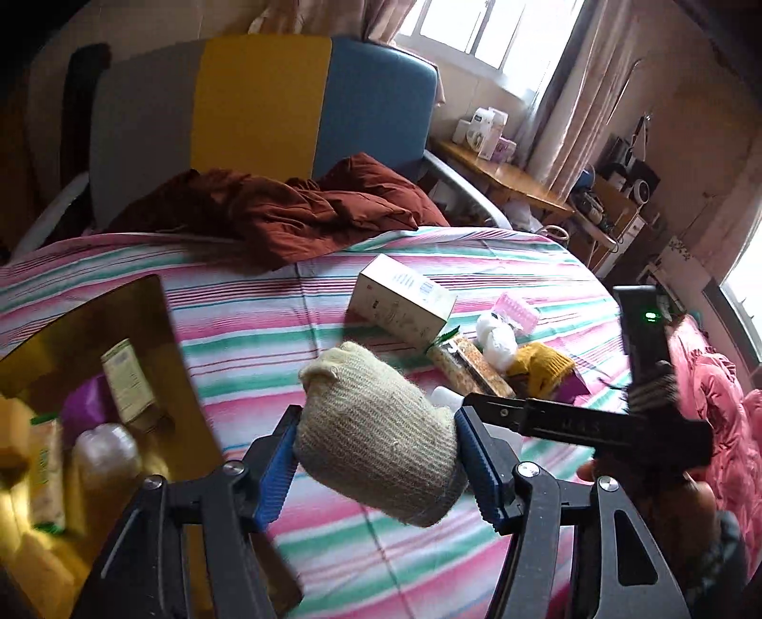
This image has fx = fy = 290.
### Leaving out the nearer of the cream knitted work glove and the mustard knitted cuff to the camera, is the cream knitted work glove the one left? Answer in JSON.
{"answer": "no"}

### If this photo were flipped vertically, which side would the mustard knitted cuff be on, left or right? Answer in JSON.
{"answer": "right"}

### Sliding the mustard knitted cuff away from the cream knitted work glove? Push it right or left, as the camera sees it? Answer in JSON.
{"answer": "right"}

